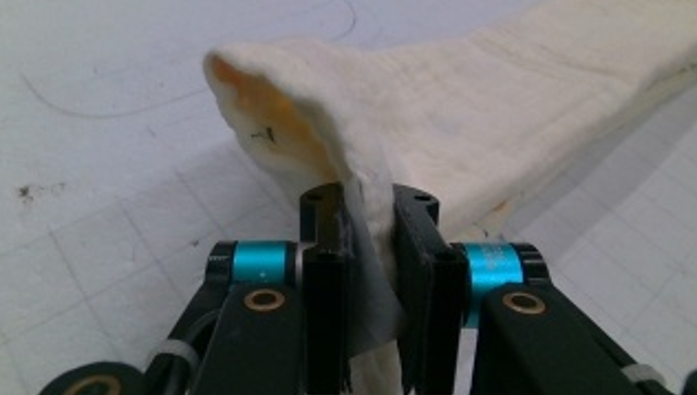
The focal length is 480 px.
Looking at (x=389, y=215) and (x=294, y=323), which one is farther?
(x=389, y=215)

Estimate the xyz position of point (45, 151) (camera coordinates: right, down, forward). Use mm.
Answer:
(-96, -15, 144)

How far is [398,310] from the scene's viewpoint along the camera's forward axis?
8.7cm

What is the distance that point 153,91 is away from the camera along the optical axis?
0.170m

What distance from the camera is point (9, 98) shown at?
15.5 centimetres

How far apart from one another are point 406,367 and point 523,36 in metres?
0.174

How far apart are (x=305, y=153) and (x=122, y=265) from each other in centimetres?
5.9

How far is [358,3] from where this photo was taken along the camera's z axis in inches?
9.27

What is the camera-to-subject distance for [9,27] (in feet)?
0.580

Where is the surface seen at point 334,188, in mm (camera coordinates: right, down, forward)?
(-3, -2, 102)

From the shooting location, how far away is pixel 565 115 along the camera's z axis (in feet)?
0.578

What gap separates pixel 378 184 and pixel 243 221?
0.058 metres

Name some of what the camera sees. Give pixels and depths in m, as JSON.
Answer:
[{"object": "cloth", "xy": [515, 104], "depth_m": 0.180}]

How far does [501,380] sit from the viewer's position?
2.65 inches

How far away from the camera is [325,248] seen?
0.079m

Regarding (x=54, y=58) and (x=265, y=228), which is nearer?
(x=265, y=228)

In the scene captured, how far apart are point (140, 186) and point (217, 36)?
0.085m

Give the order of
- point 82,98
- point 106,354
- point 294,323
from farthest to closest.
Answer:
1. point 82,98
2. point 106,354
3. point 294,323
